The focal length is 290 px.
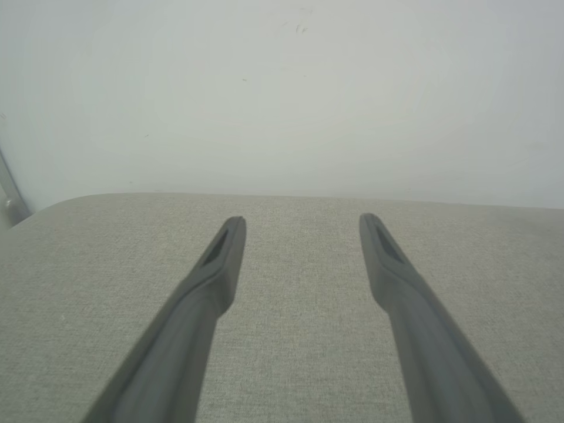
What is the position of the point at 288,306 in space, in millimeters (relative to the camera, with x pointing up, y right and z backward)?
(-88, 7, -273)

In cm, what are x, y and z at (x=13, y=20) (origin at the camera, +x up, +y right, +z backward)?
(35.3, -49.9, -54.7)

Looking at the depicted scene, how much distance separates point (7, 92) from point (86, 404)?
2.322 ft

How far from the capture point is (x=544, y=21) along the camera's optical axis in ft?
1.504

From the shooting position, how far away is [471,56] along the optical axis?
50.1cm

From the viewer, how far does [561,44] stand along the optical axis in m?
0.473

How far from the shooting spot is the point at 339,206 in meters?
0.448

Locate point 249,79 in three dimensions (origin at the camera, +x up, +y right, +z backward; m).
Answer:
(0.257, -0.063, -0.561)

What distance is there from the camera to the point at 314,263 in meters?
0.322

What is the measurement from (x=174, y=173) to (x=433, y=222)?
1.803 feet

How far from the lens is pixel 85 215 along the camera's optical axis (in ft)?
1.442

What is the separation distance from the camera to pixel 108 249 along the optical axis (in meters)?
0.360

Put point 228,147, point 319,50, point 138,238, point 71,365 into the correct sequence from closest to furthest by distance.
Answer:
point 71,365
point 138,238
point 319,50
point 228,147

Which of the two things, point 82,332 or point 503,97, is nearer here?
point 82,332

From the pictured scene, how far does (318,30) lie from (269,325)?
19.76 inches

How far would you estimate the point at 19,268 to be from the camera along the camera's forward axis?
339 millimetres

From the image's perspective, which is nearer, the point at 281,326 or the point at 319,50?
the point at 281,326

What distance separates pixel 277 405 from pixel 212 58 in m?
0.560

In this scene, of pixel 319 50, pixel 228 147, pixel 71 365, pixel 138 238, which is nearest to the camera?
pixel 71 365

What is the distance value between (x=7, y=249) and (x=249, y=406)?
36.6 cm

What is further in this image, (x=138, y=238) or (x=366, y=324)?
(x=138, y=238)

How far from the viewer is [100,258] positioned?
345 mm

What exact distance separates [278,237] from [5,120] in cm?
69.6
